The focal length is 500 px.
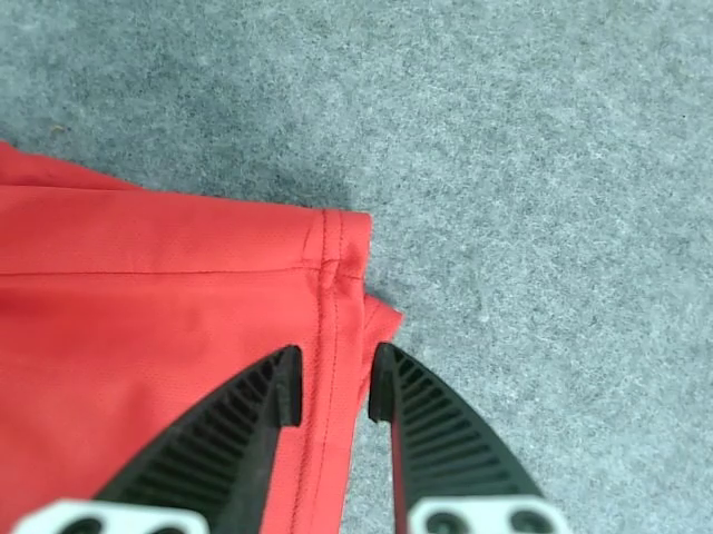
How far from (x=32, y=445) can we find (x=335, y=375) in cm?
10.4

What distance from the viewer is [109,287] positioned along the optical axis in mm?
173

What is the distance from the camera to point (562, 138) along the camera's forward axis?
0.727 feet

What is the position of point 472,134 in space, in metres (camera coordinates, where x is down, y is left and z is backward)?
(-0.058, -0.047, -0.217)

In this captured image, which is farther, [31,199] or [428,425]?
[31,199]

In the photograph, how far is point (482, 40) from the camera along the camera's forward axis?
8.59 inches

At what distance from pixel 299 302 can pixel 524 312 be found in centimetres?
10.1

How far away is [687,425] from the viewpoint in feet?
0.744

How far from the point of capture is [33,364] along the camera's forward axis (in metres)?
0.170

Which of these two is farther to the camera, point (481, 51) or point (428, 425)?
point (481, 51)

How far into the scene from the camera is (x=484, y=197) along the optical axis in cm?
21.7

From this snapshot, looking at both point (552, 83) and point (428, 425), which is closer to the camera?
point (428, 425)

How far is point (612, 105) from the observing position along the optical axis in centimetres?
22.4

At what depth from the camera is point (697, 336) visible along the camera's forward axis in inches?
8.98

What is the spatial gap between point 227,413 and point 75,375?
0.099 m

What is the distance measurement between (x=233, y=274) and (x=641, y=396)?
0.605 feet

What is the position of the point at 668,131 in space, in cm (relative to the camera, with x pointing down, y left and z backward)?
(-6.1, -13.7, -22.7)

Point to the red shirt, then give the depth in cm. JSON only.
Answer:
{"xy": [167, 290], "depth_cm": 17.5}
